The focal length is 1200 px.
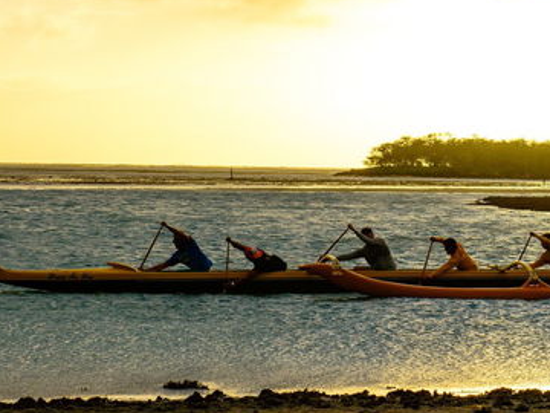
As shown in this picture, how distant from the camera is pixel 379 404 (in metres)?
13.2

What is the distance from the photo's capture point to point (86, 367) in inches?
693

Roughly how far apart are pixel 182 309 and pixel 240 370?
27.4ft

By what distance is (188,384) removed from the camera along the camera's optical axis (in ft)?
51.1

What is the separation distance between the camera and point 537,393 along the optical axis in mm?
13910

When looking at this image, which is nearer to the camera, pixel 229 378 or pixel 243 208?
pixel 229 378

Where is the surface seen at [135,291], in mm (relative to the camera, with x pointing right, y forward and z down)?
(-3159, 27998, 1926)

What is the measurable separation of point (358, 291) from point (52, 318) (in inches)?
280

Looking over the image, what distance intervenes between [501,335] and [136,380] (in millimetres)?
7372

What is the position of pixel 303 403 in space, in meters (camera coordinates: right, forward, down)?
(0.32, 13.37, 2.16)

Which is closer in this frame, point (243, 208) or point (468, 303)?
point (468, 303)

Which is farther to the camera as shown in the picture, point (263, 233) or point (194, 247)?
point (263, 233)

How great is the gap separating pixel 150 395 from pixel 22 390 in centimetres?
179

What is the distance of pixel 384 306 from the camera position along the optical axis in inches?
1015

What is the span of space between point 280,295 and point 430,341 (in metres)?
8.50

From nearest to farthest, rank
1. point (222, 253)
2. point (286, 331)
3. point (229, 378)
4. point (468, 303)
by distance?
point (229, 378)
point (286, 331)
point (468, 303)
point (222, 253)

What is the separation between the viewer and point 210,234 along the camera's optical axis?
5532 centimetres

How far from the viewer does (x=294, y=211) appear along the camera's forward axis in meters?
76.0

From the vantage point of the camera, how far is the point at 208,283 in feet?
91.3

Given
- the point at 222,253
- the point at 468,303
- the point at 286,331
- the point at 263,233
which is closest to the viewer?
the point at 286,331

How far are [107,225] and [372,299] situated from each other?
36621 millimetres

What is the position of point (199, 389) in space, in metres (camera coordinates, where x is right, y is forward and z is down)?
(-0.93, 15.41, 2.29)

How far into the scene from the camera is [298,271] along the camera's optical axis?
2807 cm
